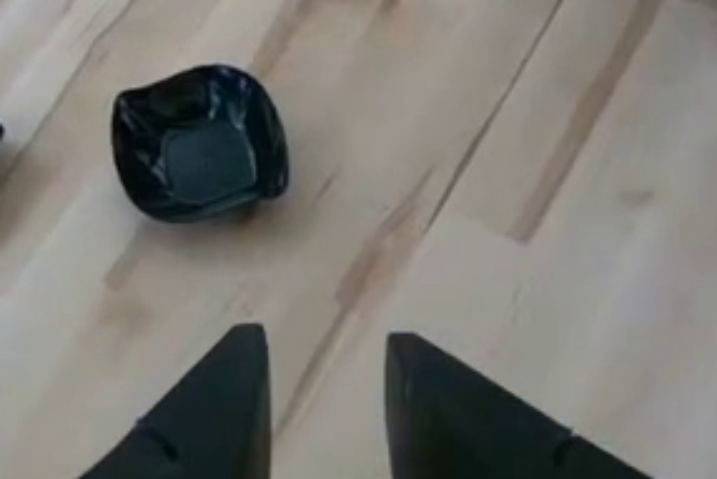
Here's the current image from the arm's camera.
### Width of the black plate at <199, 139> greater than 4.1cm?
Yes.

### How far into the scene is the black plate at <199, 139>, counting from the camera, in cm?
Maybe 41.9cm.

